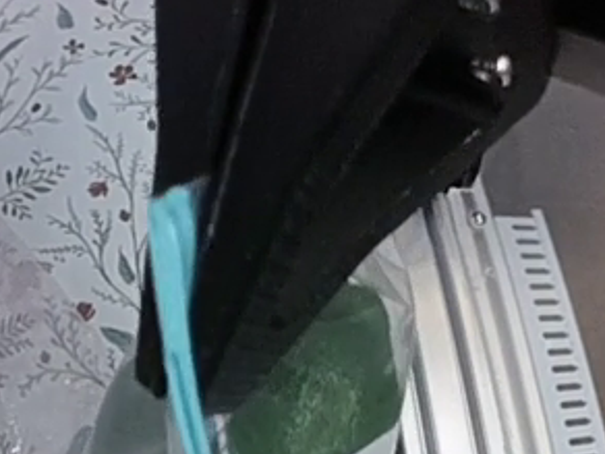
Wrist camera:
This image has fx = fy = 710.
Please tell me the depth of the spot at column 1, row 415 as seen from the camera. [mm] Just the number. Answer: 319
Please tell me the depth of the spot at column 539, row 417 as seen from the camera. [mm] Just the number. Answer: 374
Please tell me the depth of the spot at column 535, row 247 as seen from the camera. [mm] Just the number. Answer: 441
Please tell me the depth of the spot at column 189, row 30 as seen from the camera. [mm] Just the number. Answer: 78
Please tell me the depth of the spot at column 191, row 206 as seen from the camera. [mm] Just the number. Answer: 81
